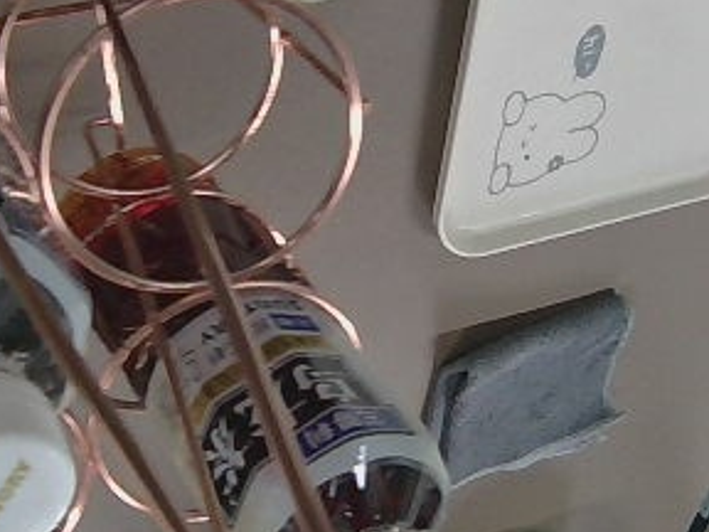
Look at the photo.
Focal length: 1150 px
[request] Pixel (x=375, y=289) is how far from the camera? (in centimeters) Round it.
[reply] 59 centimeters
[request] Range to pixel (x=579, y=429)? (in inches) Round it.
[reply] 29 inches
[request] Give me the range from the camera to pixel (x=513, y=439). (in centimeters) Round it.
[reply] 71 centimeters
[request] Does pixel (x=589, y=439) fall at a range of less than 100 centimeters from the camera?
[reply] yep
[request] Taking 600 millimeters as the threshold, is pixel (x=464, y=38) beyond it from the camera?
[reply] nope
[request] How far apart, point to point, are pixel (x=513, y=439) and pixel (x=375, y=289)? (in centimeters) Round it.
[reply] 18 centimeters
